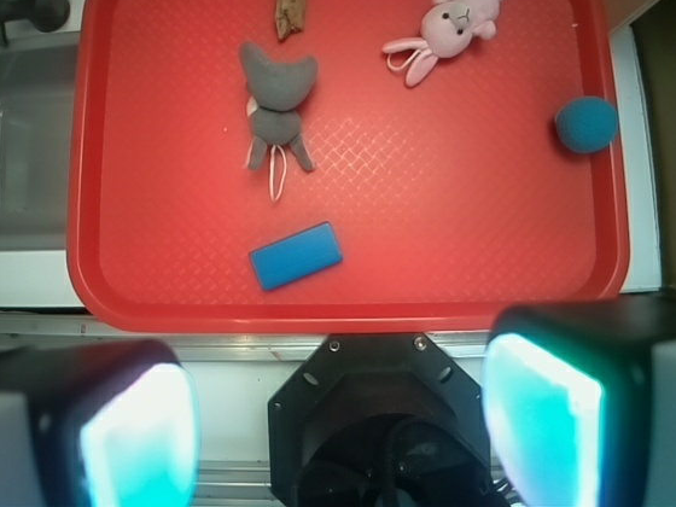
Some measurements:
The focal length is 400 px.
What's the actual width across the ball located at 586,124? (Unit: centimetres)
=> roughly 4.5 centimetres
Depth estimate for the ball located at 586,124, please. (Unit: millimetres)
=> 288 millimetres or so.
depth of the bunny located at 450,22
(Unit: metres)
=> Roughly 0.293 metres.
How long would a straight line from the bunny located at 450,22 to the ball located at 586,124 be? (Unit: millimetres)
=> Around 127 millimetres, point to point.
